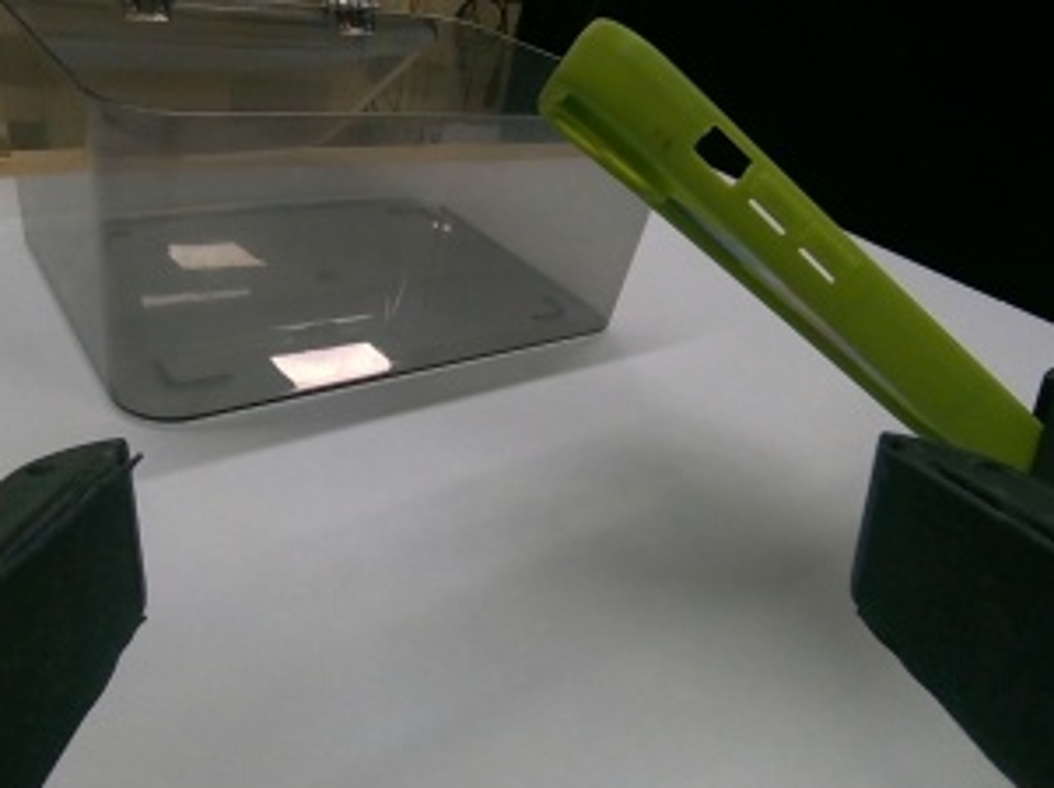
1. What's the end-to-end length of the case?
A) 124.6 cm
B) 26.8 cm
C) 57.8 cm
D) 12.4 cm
D
